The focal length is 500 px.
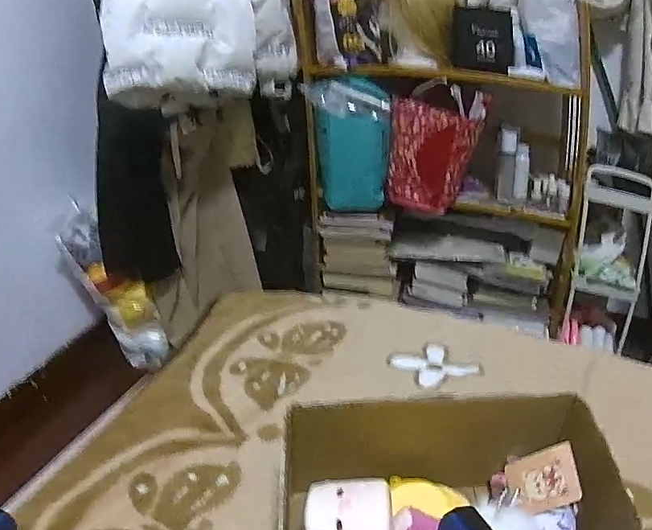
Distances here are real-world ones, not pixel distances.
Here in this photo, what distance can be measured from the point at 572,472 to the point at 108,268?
1.134 metres

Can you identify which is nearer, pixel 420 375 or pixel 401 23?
pixel 420 375

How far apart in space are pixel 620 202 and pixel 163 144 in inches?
43.19

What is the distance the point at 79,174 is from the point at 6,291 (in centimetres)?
38.2

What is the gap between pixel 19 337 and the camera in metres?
1.094

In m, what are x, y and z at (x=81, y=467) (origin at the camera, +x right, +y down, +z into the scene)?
(-0.247, 0.202, 0.430)

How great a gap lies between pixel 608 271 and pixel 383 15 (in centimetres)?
83.5

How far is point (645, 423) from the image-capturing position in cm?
49.0

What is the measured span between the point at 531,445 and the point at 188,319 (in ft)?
3.565

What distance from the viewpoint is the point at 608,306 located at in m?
1.341

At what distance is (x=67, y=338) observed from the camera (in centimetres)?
126.2

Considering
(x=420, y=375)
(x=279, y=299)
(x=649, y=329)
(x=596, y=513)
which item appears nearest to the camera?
(x=596, y=513)

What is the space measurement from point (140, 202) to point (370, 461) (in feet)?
3.077

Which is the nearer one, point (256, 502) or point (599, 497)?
point (599, 497)

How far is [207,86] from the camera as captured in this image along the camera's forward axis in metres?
0.900

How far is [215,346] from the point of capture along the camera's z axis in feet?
2.132

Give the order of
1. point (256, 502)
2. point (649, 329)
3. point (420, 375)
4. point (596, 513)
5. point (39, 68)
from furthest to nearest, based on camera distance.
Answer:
point (649, 329) → point (39, 68) → point (420, 375) → point (256, 502) → point (596, 513)

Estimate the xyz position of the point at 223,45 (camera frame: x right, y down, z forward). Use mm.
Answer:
(-177, -436, 891)

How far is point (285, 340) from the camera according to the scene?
0.656m

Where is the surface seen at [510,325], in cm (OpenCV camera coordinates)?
(51.3, 14.3, 129.8)

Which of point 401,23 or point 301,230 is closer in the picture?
point 401,23

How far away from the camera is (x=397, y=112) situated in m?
1.122

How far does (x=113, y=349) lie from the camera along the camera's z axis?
4.581 ft
